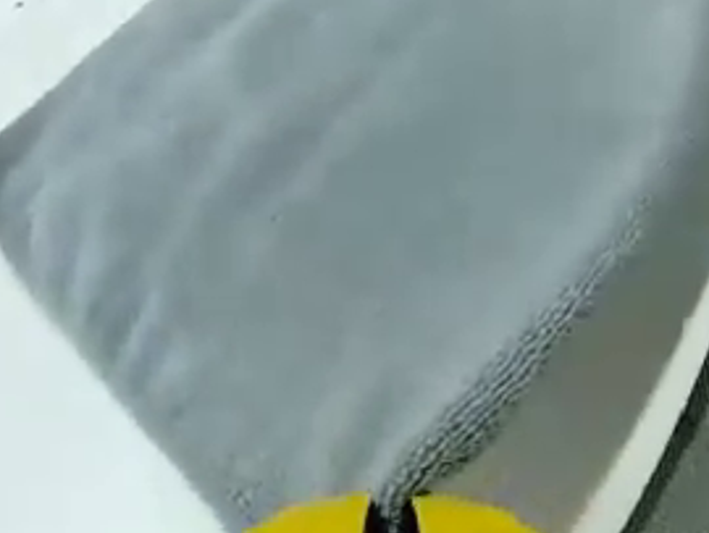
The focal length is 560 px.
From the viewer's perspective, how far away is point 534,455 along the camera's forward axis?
0.182m

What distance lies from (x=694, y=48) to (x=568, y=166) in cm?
8.6

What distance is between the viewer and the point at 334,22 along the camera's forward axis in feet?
0.940

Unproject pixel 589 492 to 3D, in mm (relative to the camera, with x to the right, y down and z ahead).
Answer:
(80, 81, 172)

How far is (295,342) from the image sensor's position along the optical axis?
0.686 ft

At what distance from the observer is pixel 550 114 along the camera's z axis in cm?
22.4

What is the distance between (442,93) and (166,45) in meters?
0.180

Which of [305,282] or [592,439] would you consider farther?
[305,282]

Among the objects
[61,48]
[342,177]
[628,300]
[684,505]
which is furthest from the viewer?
[61,48]

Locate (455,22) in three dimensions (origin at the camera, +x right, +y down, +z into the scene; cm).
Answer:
(5.1, -12.8, 26.8)

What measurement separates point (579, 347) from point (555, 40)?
0.491ft

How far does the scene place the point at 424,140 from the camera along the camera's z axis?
234mm

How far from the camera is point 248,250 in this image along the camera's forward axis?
232 millimetres

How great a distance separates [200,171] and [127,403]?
0.363 ft

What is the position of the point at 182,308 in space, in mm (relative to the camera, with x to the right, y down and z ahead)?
(-73, 18, 227)

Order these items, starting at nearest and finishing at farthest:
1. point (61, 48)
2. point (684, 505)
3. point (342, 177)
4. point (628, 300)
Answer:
point (684, 505) < point (628, 300) < point (342, 177) < point (61, 48)

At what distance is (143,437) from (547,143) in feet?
0.678

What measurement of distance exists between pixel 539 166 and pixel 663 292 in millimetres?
72

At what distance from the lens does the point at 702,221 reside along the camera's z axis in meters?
0.207

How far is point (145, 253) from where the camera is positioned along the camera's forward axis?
243mm

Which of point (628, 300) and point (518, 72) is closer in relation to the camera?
point (628, 300)

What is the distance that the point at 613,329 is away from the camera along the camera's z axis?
0.196m

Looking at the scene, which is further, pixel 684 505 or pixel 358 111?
pixel 358 111
